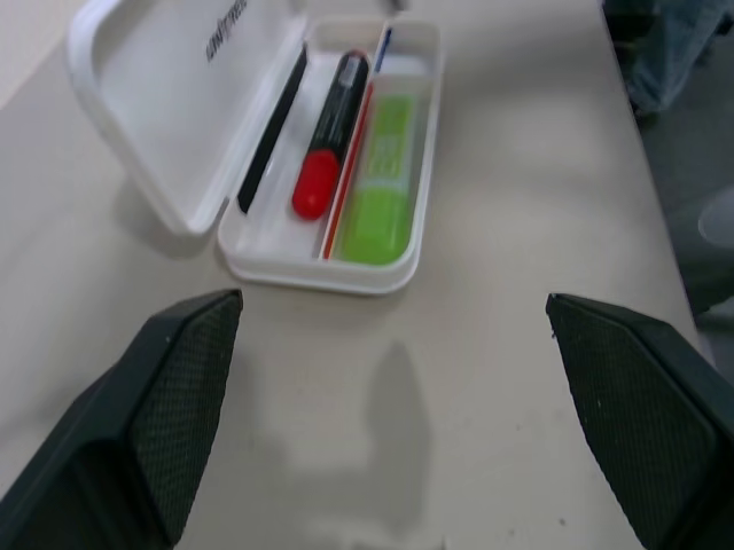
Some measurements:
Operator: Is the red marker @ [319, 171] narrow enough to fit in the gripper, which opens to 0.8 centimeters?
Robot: nope
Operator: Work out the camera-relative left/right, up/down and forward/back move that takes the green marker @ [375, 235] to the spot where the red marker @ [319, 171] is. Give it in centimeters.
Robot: 2.8 to the left, then 3.5 up, then 2.4 forward
